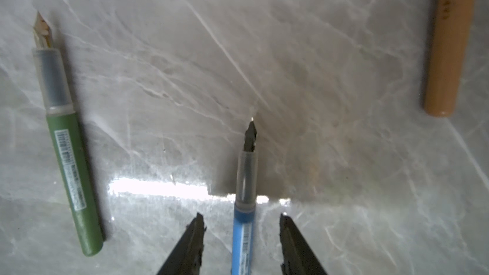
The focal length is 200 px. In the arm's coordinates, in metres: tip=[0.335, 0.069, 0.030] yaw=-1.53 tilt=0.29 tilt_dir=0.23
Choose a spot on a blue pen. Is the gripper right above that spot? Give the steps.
Blue pen: at (244, 204)
Spot straight below the gripper: (238, 213)
Error right in the picture ≈ 0.003 m
Error up in the picture ≈ 0.005 m
Picture right, in the arm's axes = (cos(yaw), sin(yaw)) = (cos(-1.53), sin(-1.53)) = (0.041, -0.999)
Picture up, in the arm's axes = (-sin(yaw), cos(yaw)) = (0.999, 0.041)
Move = error right × picture right + error up × picture up = 0.003 × (0.041, -0.999) + 0.005 × (0.999, 0.041) = (0.005, -0.003) m
New position = tip + move = (0.335, 0.069) + (0.005, -0.003) = (0.340, 0.066) m
Length of the move = √(0.005² + (-0.003)²) = 0.006 m
Lined up (within 0.02 m)? 0.006 < 0.02, so yes
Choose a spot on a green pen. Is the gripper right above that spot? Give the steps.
Green pen: at (62, 124)
Spot straight below the gripper: (238, 213)
Error right in the picture ≈ -0.088 m
Error up in the picture ≈ 0.046 m
Picture right, in the arm's axes = (cos(yaw), sin(yaw)) = (cos(-1.53), sin(-1.53)) = (0.041, -0.999)
Picture up, in the arm's axes = (-sin(yaw), cos(yaw)) = (0.999, 0.041)
Move = error right × picture right + error up × picture up = -0.088 × (0.041, -0.999) + 0.046 × (0.999, 0.041) = (0.042, 0.090) m
New position = tip + move = (0.335, 0.069) + (0.042, 0.090) = (0.377, 0.159) m
Length of the move = √(0.042² + 0.090²) = 0.099 m
Lined up (within 0.02 m)? 0.099 ≥ 0.02, so no
